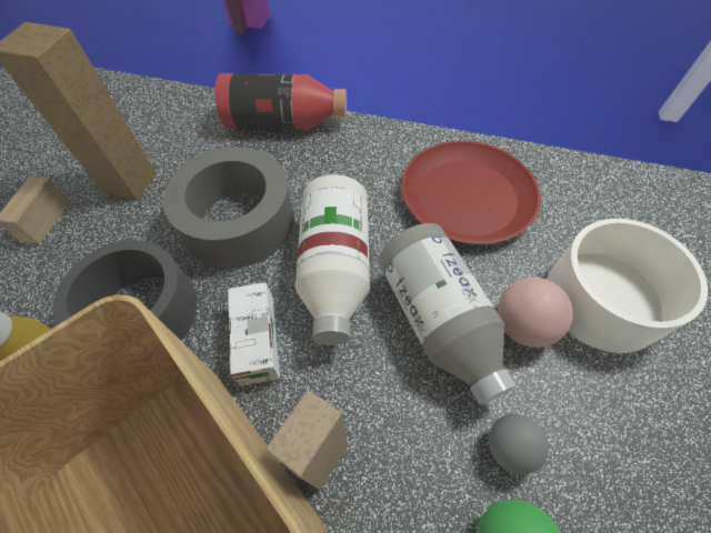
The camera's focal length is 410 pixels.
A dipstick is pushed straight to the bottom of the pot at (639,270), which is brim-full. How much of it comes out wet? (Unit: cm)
4.8 cm

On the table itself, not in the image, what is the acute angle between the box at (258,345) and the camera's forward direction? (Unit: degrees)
10 deg

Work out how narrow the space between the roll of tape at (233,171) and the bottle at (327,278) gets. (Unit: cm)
1.3 cm

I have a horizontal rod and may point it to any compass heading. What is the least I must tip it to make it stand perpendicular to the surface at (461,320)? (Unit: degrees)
77 deg

